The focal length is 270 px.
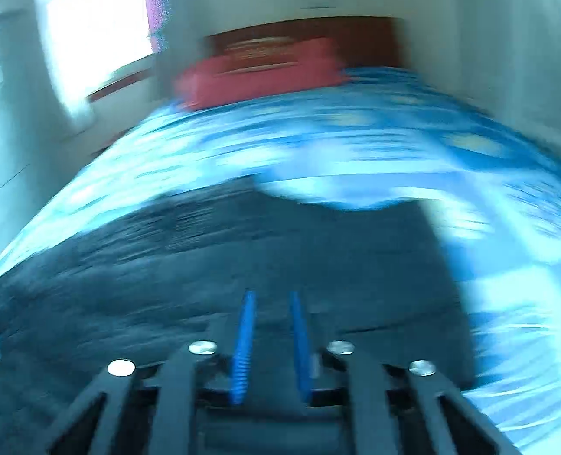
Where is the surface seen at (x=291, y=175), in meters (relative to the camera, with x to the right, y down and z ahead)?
(0.018, -0.088, 0.448)

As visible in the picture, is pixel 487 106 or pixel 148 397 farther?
pixel 487 106

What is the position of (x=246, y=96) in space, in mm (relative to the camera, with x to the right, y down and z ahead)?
(-147, -575, 1070)

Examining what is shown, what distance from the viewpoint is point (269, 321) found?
21.8cm

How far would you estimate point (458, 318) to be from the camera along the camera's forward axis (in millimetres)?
186

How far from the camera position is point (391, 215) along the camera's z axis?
0.297 metres

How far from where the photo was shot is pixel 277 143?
1.863 ft

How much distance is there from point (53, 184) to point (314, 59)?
2264 mm

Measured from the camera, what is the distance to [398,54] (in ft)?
4.003

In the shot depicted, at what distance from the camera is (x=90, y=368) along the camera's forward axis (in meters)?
0.184

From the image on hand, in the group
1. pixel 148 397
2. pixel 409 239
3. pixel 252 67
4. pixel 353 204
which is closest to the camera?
pixel 148 397

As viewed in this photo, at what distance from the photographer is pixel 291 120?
69.1cm

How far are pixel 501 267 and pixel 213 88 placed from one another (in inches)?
49.68

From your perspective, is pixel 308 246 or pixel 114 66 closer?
pixel 308 246

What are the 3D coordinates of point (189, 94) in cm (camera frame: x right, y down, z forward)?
(-44.9, -66.7, 116.4)

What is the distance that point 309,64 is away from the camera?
3.538ft

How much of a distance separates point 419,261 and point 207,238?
9.31 inches

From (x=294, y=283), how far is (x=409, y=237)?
13.2cm

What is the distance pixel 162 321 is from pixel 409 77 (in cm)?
147.6

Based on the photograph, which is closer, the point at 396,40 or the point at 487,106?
the point at 487,106

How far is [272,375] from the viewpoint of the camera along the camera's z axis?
17.9 centimetres

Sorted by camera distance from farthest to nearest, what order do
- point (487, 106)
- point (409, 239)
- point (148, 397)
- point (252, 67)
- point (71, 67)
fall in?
point (71, 67), point (252, 67), point (487, 106), point (409, 239), point (148, 397)

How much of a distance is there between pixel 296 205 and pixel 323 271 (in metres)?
0.109
